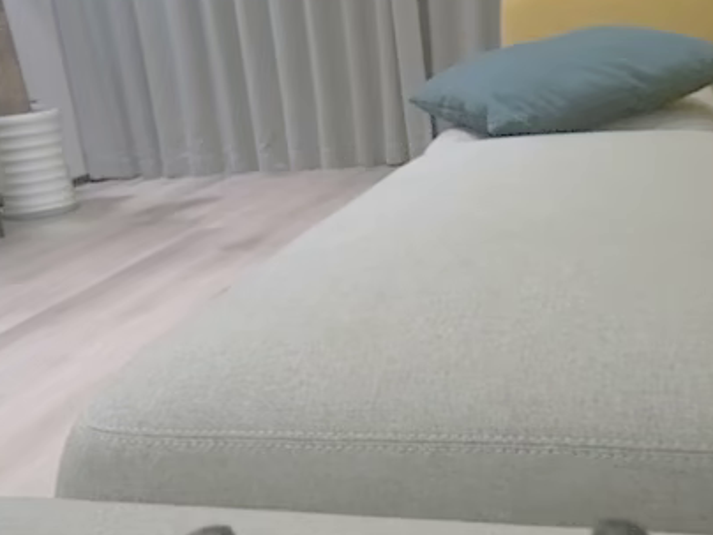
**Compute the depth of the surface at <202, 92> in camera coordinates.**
The camera is 4.03 metres from the surface at <202, 92>.

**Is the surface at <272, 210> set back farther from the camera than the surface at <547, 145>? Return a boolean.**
true

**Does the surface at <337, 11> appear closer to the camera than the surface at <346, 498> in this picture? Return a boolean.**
false

